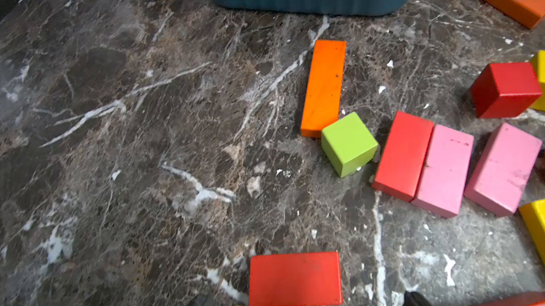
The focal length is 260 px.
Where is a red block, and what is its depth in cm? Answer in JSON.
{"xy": [294, 281], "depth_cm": 16.8}
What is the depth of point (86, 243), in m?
0.203
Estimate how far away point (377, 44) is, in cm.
25.4
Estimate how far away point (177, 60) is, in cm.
26.6
